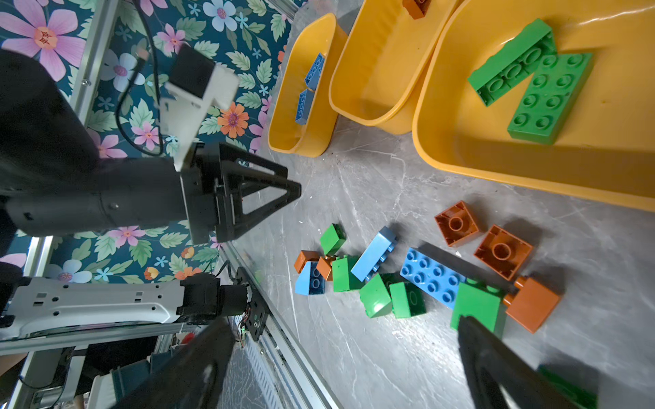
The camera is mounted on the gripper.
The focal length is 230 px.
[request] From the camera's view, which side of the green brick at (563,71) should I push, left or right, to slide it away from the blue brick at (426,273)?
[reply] left
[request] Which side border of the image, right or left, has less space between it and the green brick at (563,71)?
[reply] right
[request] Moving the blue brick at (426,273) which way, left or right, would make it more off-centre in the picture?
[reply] right
